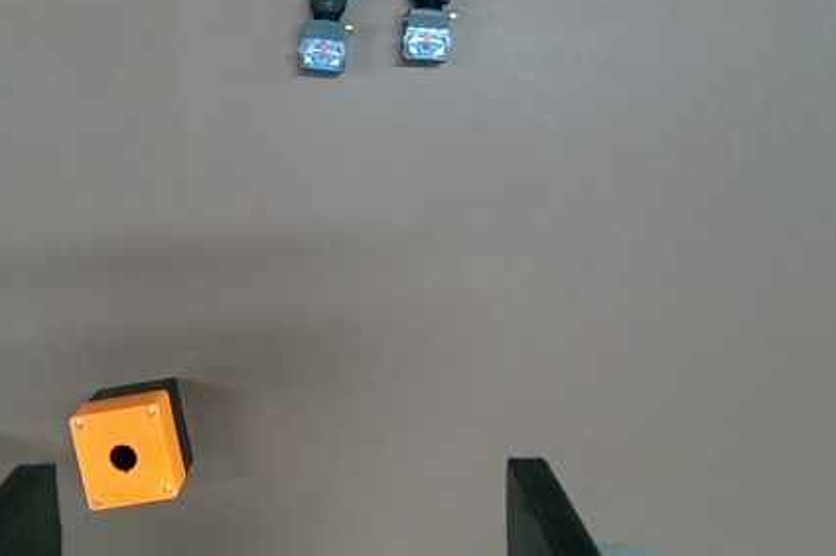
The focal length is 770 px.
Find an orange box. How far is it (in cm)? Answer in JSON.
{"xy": [129, 430], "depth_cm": 59.3}
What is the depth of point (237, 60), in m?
0.622
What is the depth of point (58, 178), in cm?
63.7
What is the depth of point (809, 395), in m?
0.633
